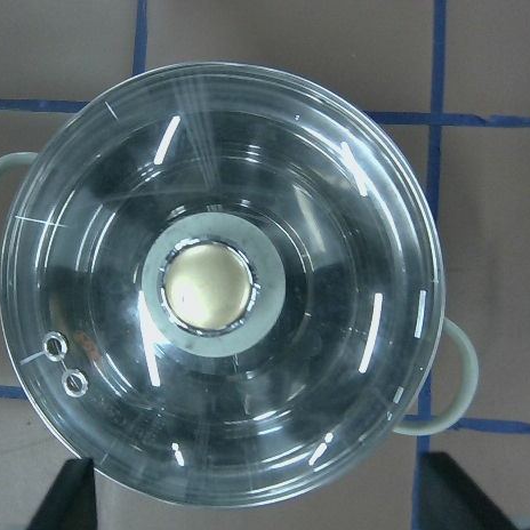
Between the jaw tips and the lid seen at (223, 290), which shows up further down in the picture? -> The jaw tips.
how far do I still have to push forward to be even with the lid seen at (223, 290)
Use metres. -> Approx. 0.08 metres.
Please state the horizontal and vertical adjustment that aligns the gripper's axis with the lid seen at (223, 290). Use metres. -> 0.01 metres to the left and 0.04 metres up.
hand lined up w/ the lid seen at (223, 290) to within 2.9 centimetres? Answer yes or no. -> No.
